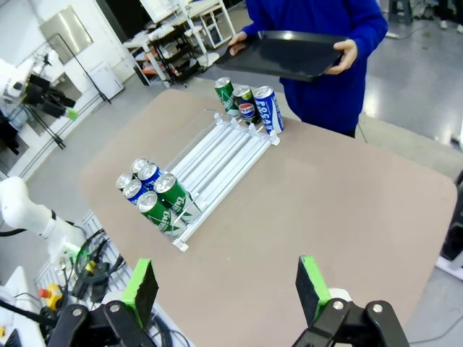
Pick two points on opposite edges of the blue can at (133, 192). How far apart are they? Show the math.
Actual span ~ 4.6 cm
Endpoints: (127, 199), (142, 184)
Span in the image = sqrt((142 - 127)**2 + (199 - 184)**2) = 21 px
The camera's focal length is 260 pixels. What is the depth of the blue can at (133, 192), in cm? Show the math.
Distance from the camera = focal length * actual span / span in the image = 260 * 4.6 / 21 = 57.0 cm
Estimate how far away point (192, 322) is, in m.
0.47
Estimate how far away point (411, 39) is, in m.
2.22
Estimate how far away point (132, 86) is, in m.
3.78
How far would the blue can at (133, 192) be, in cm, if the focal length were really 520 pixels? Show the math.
Distance from the camera = focal length * actual span / span in the image = 520 * 4.6 / 21 = 113.9 cm
